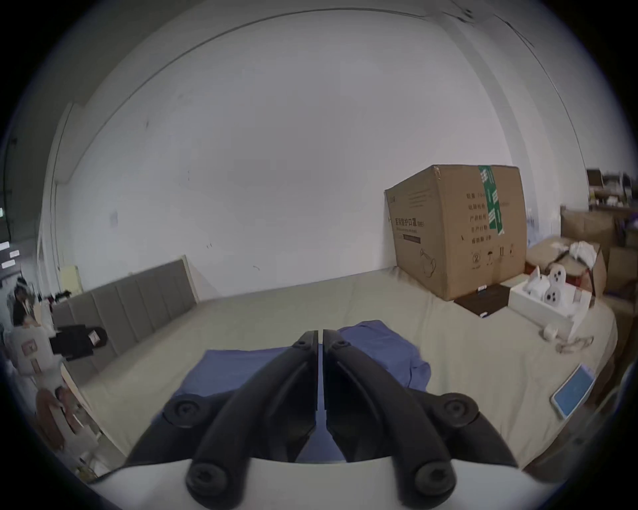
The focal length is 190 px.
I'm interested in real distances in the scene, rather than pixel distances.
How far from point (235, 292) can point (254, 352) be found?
33.06 inches

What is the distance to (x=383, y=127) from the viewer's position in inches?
40.71

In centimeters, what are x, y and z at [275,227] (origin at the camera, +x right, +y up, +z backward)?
(-28.0, 17.9, -118.9)

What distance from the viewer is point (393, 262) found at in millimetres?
1192

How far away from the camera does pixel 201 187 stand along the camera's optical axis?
3.803 ft

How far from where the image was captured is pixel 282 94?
102.3 cm

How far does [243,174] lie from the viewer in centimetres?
113.7

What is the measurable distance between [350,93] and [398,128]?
42.7 cm

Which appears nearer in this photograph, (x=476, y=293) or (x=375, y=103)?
(x=476, y=293)

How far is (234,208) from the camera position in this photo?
1.178 metres

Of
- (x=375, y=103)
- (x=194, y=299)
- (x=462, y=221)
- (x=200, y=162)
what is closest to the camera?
(x=462, y=221)

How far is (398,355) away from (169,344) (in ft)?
3.045

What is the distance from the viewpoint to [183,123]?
3.495ft

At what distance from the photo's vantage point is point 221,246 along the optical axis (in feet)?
4.018

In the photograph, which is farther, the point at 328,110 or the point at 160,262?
the point at 160,262

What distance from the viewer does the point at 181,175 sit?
1.141 meters

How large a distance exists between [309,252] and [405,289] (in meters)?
0.639

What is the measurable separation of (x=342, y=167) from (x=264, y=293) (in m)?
0.954

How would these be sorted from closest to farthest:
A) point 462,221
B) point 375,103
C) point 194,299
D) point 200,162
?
point 462,221 → point 375,103 → point 200,162 → point 194,299

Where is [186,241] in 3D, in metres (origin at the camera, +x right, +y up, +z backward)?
(-1.020, 0.109, -1.227)

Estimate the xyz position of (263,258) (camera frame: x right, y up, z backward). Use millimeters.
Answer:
(-369, -19, -1225)

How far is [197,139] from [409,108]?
162.1 cm
